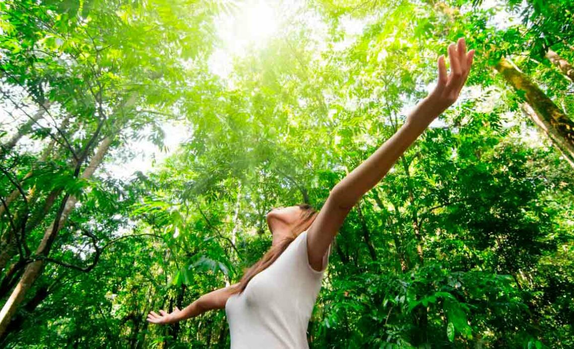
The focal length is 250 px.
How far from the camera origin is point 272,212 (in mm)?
1513

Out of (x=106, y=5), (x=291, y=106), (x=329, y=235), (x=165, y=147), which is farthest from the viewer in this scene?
(x=291, y=106)

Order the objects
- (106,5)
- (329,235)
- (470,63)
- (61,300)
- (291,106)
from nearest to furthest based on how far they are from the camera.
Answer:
(470,63) < (329,235) < (106,5) < (291,106) < (61,300)

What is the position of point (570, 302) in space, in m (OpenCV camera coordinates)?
(6.43, 2.90, 5.76)

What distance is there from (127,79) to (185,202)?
2.16m

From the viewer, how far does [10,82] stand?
10.1 ft

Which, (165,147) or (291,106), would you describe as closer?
(165,147)

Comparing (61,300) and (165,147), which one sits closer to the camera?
(165,147)

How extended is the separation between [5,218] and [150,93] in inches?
127

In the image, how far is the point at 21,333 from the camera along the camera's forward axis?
576 centimetres

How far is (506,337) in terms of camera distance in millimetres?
3639

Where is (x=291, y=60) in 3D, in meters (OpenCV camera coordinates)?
(0.09, -2.32, 5.15)

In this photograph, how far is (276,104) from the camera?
14.7 ft

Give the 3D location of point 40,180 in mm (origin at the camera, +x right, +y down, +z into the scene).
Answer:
(-2204, 56, 2268)

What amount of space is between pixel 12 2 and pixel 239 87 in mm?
3342

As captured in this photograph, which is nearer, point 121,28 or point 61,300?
point 121,28

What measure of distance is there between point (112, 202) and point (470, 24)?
5449 mm

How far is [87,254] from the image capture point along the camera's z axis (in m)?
7.09

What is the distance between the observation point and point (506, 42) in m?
4.02

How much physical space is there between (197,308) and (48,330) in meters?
9.27

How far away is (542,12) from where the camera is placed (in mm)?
2785

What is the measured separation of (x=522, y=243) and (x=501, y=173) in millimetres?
1925

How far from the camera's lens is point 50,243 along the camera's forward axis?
7.89 feet
